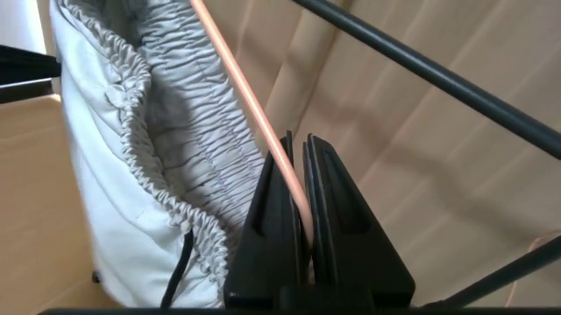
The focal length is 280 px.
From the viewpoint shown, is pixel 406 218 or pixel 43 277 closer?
pixel 406 218

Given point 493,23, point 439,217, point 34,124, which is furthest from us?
point 34,124

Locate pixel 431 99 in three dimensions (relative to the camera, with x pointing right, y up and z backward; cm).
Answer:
(27.5, 10.7, -50.8)

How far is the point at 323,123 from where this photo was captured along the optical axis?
0.643m

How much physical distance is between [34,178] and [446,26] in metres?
1.516

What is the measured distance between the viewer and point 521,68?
0.420 metres

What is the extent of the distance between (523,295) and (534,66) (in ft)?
1.665

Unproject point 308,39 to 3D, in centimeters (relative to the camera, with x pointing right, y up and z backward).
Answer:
(5.9, 23.5, -55.9)

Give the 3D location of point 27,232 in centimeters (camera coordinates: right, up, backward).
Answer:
(-93.8, -27.6, -104.4)

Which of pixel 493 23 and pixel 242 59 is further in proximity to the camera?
pixel 242 59

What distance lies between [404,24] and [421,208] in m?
0.392

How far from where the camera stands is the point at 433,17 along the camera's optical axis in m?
0.439

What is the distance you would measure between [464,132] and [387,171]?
169 millimetres

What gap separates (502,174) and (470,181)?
0.174 ft

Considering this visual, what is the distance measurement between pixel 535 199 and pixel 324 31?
19.45 inches

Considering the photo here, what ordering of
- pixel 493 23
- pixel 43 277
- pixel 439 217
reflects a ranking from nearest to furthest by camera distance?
1. pixel 493 23
2. pixel 439 217
3. pixel 43 277

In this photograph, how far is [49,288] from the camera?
970mm

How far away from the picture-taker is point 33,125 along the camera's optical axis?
52.72 inches

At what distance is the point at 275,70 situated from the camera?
641mm

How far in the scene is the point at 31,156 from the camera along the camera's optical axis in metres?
1.237

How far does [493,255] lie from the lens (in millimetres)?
602

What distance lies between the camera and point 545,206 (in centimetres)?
50.5

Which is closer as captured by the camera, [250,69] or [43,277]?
[250,69]
